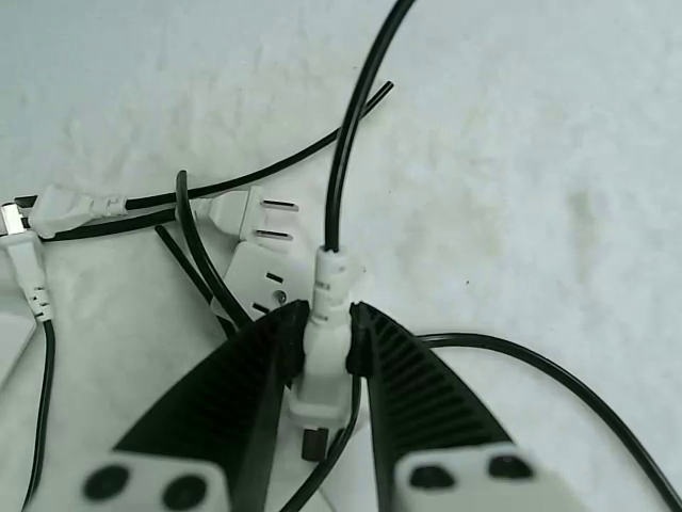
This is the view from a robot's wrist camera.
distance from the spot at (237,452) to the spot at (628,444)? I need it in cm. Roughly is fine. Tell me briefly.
It's about 13 centimetres.
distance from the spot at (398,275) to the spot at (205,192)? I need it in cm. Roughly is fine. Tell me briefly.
It's about 9 centimetres.
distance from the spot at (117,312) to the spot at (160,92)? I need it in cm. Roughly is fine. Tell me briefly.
It's about 10 centimetres.
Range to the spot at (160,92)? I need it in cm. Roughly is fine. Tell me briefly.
Roughly 23 centimetres from the viewpoint.
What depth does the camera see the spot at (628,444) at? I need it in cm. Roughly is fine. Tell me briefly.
The spot at (628,444) sits about 16 centimetres away.
